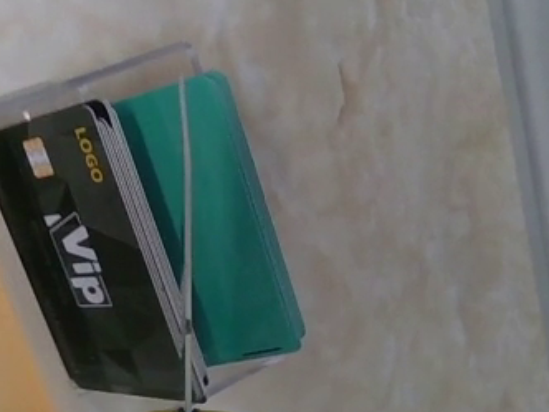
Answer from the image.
Can you see whether point (457, 65) or point (121, 219) is farther from the camera?
[1] point (457, 65)
[2] point (121, 219)
1
Which object lies further away from the lens, point (328, 392) or point (291, 335)?
[1] point (328, 392)
[2] point (291, 335)
1
Is point (202, 348) less than 500 millimetres from the camera?
[1] No
[2] Yes
2
Which is nearer to the camera, would you say: point (503, 148) or point (40, 249)?
[1] point (503, 148)
[2] point (40, 249)
2
Length of the straight line joining point (457, 65) and point (202, 348)?
[1] 377 millimetres
[2] 224 millimetres
2
